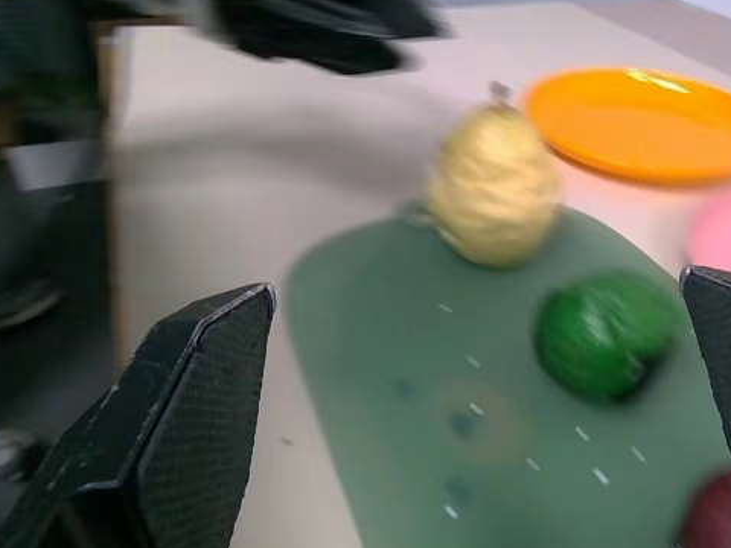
How wide is the green ball near (608, 324) where the fingers would close on it? Give it in centimeters.
The green ball near (608, 324): about 4.8 centimetres.
So how far away from us is the green ball near (608, 324) in this picture? Give it in centimeters.
The depth is 23.7 centimetres.
